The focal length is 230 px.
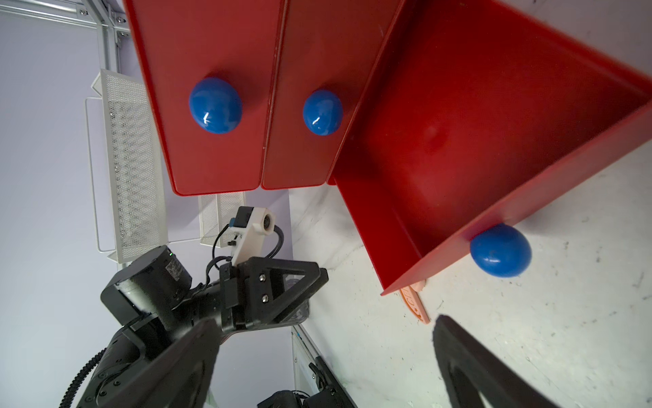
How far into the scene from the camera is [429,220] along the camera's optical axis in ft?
0.74

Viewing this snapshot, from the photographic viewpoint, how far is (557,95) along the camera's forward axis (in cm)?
13.8

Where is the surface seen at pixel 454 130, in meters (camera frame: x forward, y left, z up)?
(0.196, -0.114, 0.055)

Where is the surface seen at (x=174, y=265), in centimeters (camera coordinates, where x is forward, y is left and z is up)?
(27.0, 17.4, -7.2)

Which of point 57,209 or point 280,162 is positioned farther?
point 57,209

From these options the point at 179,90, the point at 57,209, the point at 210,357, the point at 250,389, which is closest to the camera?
the point at 210,357

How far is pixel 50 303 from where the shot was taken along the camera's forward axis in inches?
19.25

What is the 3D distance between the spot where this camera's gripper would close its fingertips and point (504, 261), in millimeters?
112

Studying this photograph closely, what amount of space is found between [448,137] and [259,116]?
0.529 feet

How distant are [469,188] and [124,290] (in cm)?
35.3

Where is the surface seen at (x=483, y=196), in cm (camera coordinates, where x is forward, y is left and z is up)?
(18.1, -12.8, 0.3)

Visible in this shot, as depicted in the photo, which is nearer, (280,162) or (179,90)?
(179,90)

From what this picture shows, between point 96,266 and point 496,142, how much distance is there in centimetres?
75.1

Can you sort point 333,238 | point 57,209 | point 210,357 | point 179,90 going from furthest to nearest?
point 57,209, point 333,238, point 179,90, point 210,357

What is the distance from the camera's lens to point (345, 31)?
14.8cm

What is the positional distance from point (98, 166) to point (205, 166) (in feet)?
1.70

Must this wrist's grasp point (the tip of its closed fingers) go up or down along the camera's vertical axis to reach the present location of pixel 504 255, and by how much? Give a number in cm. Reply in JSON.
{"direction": "up", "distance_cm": 2.1}

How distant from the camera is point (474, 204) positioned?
18.6 cm

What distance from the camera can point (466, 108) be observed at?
185 mm

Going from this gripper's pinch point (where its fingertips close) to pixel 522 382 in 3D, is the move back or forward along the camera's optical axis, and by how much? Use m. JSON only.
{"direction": "back", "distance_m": 0.034}

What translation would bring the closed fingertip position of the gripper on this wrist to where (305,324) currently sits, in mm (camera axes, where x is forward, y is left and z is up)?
(502, 44, -252)

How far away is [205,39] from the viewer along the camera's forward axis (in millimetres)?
126

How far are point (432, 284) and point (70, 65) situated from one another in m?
0.79

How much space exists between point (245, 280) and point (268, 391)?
2.115 feet

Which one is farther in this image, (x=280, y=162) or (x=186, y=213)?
(x=186, y=213)

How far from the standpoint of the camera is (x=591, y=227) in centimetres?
13.0

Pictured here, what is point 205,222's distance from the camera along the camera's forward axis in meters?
0.59
